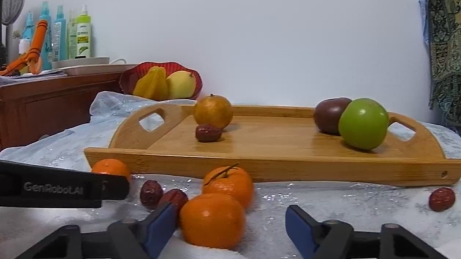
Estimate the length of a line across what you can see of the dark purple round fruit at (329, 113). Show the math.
Physical span: about 5.1 cm
Edges: (323, 133), (335, 97)
Span in pixels = sqrt((335 - 323)^2 + (133 - 97)^2) = 38 px
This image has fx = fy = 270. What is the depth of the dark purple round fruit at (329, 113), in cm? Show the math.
Depth = focal length * physical span / span in pixels = 270 * 5.1 / 38 = 36.2 cm
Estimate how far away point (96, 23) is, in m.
0.822
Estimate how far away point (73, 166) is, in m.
0.271
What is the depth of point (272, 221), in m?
0.185
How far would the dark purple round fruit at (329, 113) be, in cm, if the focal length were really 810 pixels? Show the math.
Depth = focal length * physical span / span in pixels = 810 * 5.1 / 38 = 108.7 cm
